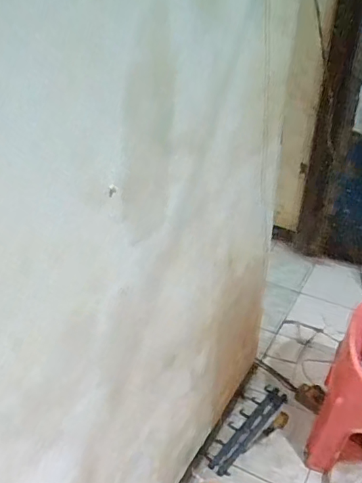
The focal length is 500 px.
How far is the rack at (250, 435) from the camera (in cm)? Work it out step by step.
Edges: (279, 391), (215, 471)
Real size ≈ 32.9 cm
Size in the image = √((279 − 215)² + (471 − 391)²) = 102 px
Distance from the camera = focal length × real size ÷ size in the image = 500 × 32.9 ÷ 102 = 161.3 cm
